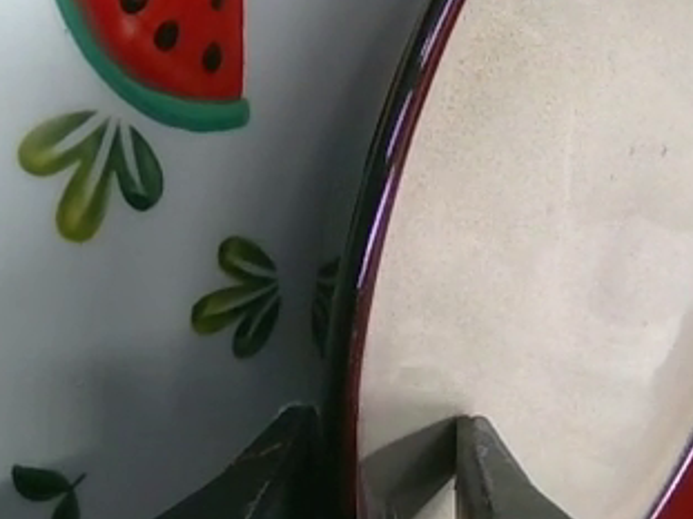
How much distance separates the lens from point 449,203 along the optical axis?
0.476 feet

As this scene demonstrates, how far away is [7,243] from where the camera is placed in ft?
0.365

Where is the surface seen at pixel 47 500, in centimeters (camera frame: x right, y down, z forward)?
(-4.0, 3.3, 12.1)

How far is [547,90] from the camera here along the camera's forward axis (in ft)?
0.523

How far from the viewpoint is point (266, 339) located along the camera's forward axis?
0.148 m

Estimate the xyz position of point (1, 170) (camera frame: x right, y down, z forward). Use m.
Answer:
(-0.041, -0.011, 0.109)

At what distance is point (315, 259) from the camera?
15.3 cm

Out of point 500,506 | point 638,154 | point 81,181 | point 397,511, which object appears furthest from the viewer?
point 638,154

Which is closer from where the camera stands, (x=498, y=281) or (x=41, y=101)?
(x=41, y=101)

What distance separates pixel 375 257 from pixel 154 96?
41mm

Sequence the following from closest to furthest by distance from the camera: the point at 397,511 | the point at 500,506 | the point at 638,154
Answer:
1. the point at 500,506
2. the point at 397,511
3. the point at 638,154

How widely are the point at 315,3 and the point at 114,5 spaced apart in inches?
1.44

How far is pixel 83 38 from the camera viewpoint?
0.373 feet

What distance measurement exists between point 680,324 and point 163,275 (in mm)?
148

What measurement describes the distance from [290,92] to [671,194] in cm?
10.7

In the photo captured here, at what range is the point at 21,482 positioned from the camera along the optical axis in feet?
0.384

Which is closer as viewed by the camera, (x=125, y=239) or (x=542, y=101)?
(x=125, y=239)

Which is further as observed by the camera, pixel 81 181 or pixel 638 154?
pixel 638 154

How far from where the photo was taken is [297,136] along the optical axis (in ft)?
0.475

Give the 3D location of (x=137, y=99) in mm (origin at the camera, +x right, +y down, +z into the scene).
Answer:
(-28, -22, 122)

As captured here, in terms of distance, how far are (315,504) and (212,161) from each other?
5.4 cm

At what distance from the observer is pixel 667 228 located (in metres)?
0.207

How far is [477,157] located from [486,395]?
46mm
